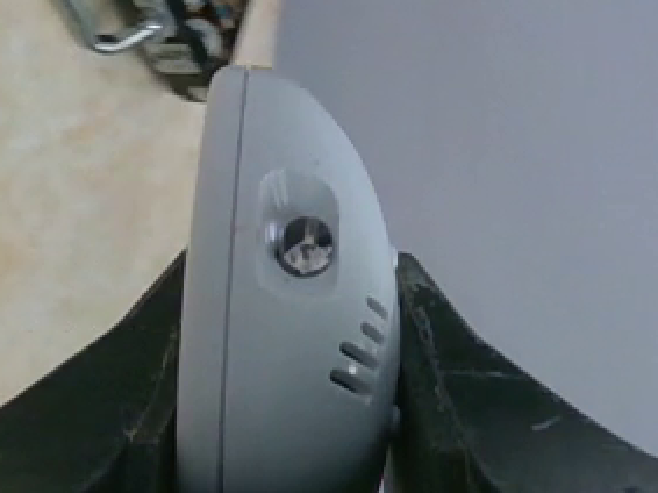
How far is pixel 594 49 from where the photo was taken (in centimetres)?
80.5

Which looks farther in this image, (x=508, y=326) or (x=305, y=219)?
(x=508, y=326)

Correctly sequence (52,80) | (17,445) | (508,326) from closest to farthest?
(17,445)
(52,80)
(508,326)

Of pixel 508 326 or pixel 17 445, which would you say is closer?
pixel 17 445

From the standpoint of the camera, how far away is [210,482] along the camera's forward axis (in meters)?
0.089

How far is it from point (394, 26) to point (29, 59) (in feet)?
1.426

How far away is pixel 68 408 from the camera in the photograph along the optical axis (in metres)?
0.088

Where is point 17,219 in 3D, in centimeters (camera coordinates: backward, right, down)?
(-47.9, -15.0, -1.3)

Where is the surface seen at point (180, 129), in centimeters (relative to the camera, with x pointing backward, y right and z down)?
(-65.4, -9.8, -7.7)

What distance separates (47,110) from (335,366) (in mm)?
431

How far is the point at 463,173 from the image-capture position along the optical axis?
0.841m

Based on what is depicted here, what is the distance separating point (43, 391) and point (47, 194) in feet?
1.402

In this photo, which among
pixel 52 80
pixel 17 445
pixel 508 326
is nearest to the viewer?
pixel 17 445

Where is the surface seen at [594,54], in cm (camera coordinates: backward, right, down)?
(-80.5, 21.3, -15.5)

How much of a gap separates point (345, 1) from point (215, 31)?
0.872 feet

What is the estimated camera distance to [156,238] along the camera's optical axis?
0.645 meters

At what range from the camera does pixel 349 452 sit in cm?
9.1

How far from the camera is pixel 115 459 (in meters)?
0.074

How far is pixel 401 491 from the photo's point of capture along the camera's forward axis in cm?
10.7

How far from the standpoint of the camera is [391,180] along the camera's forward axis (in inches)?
33.71

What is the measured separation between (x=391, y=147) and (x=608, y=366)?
0.818ft
